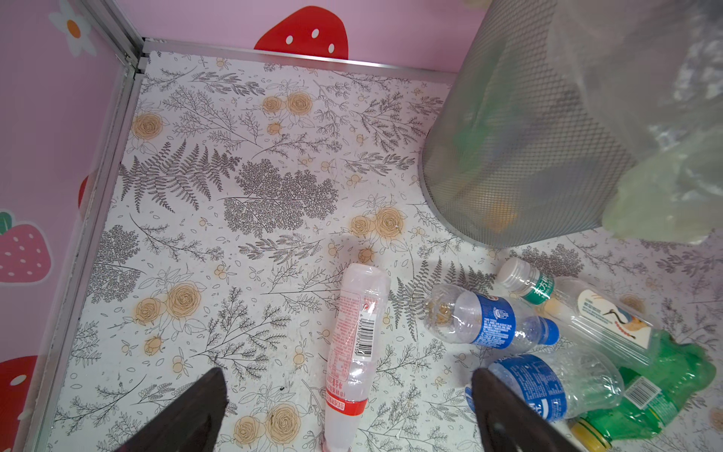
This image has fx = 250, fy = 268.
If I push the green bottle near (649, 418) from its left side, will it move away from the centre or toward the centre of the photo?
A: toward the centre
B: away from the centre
B
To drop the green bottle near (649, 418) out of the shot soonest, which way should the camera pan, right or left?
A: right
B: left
B
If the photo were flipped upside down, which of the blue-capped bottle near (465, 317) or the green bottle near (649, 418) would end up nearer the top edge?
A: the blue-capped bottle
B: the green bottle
B
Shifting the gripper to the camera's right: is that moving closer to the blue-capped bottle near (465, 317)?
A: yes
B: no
A
